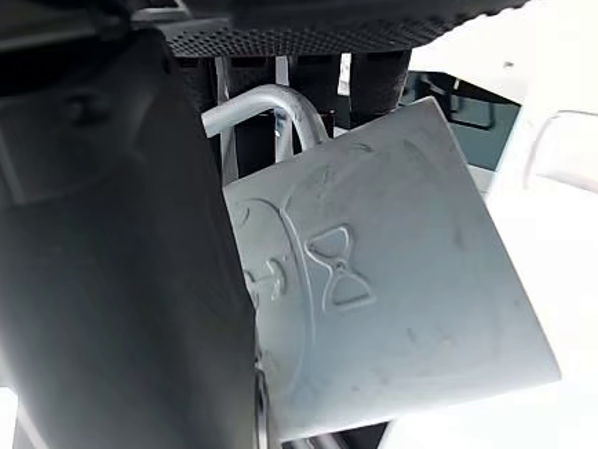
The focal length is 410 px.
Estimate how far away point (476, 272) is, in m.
0.082
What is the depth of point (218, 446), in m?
0.064
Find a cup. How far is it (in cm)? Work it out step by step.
Position in the image: (382, 285)
Endpoints: (352, 133), (419, 406)
Span in the image = sqrt((419 - 352)^2 + (406 - 133)^2) = 281 px
True span ≈ 6.1 cm
Distance = focal length * true span / span in the image = 410 * 6.1 / 281 = 8.9 cm
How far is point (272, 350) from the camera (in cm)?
9.8
